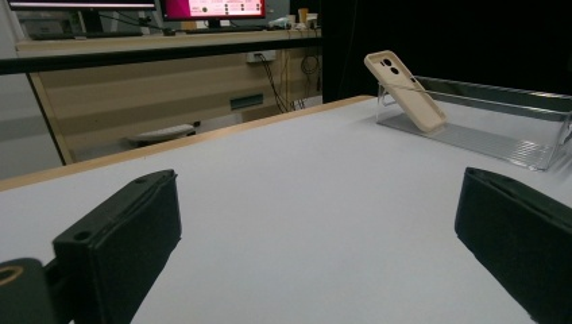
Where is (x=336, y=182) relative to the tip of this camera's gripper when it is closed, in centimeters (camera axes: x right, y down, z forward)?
(4.8, 1.7, 22.8)

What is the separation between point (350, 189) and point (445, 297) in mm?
150

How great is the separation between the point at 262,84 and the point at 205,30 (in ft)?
1.435

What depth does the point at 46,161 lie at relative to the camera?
120.3cm

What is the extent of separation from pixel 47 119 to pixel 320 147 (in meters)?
1.263

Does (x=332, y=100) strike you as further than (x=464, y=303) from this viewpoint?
Yes

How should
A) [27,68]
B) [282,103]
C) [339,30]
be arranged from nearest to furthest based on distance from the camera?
[27,68]
[339,30]
[282,103]

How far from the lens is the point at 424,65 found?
4.224ft

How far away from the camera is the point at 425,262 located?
8.87 inches

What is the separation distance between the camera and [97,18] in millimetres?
1540

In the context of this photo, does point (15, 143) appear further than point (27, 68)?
Yes

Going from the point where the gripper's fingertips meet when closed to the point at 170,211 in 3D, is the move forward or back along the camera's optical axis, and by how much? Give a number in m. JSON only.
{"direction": "back", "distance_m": 0.028}

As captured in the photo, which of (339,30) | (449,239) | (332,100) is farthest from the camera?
(332,100)

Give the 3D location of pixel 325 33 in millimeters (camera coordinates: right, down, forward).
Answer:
(204, -672, 1523)

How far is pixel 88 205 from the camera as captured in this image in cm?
31.2

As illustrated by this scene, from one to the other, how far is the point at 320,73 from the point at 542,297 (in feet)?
6.363

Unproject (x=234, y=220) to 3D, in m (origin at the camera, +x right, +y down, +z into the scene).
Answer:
(-0.051, 0.056, 0.282)

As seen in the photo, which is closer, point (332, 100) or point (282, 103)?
point (332, 100)

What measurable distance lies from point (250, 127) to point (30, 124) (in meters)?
1.075

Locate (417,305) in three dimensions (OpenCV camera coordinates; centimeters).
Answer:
(8.6, 9.4, 19.1)

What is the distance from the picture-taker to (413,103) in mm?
472

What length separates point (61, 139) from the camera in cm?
122.7

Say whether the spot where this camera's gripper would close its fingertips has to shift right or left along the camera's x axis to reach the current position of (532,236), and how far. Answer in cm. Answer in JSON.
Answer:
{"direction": "right", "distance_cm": 4.8}

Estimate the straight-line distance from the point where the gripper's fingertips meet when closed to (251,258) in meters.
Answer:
0.146

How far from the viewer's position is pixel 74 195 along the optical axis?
0.334m

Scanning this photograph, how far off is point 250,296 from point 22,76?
1348mm

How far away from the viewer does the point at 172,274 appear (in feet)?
0.730
